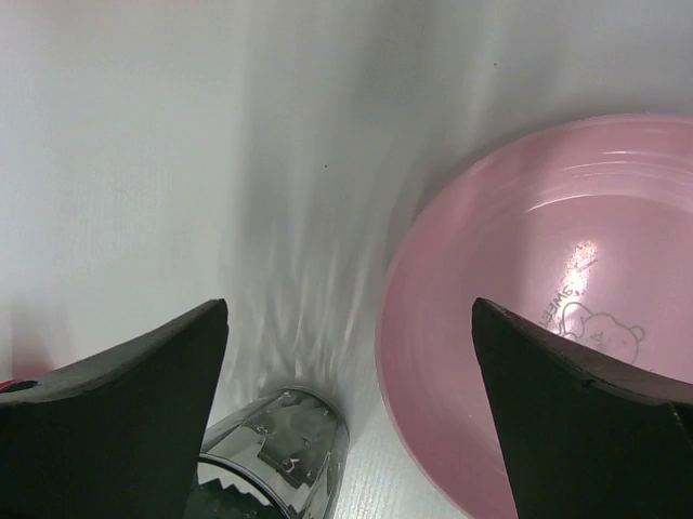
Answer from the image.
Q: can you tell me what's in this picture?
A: a robot gripper's two dark fingers are over a pale surface, with a clear shiny cup-like object between them and a round pink dish with a bear drawing on the right.
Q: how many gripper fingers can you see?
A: two
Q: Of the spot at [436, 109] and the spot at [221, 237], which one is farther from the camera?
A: spot at [221, 237]
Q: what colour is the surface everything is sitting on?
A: white or light grey
